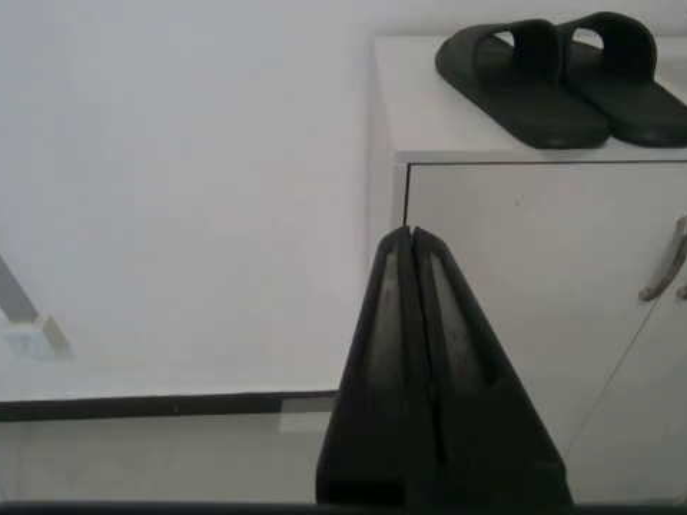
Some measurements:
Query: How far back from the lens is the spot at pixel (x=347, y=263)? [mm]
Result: 686
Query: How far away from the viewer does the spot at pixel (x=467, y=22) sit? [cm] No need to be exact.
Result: 49
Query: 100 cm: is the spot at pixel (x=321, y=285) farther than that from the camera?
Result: no
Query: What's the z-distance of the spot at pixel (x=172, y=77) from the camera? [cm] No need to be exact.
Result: 52
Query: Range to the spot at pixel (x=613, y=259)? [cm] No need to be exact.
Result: 36
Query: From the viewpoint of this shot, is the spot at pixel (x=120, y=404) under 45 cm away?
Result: no
